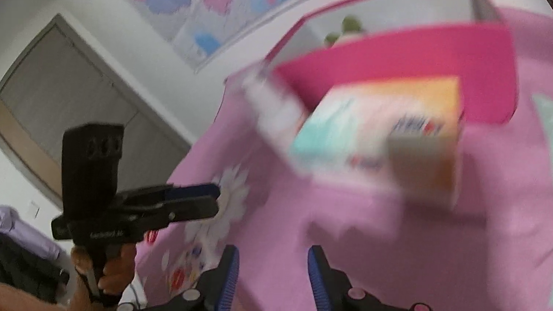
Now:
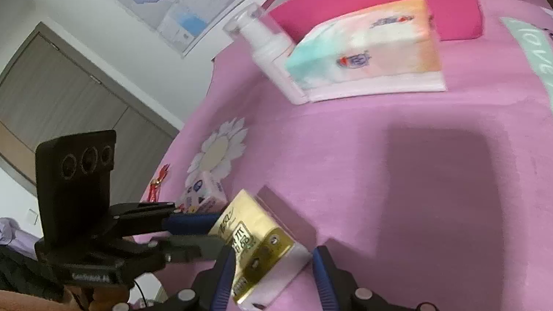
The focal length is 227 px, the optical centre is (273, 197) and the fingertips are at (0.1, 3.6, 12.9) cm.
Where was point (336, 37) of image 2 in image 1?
[350, 129]
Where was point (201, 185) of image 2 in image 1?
[201, 250]
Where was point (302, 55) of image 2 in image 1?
[310, 140]
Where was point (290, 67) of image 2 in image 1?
[295, 153]
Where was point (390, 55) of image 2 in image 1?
[406, 168]
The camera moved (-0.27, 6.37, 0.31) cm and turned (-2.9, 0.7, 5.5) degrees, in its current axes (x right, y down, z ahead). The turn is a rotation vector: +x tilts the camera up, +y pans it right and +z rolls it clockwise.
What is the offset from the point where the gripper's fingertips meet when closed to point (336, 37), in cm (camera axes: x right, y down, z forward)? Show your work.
In image 1: (350, 129)
Lens distortion: too large to triangulate
Estimated depth ≈ 13.4 cm
Right of the camera ≈ 4.7 cm
Down from the camera ≈ -12.0 cm
From the fingertips = (right, down, depth) - fingertips = (4.7, -12.0, 13.4) - (0.1, 3.6, 12.9) = (4.6, -15.6, 0.5) cm
Between the fingers? no
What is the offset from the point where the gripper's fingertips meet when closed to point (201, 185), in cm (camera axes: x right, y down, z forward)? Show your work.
In image 1: (201, 250)
Lens distortion: too large to triangulate
Estimated depth ≈ 21.6 cm
Right of the camera ≈ -7.1 cm
Down from the camera ≈ -1.2 cm
From the fingertips = (right, down, depth) - fingertips = (-7.1, -1.2, 21.6) - (0.1, 3.6, 12.9) = (-7.2, -4.8, 8.7) cm
Between the fingers? no
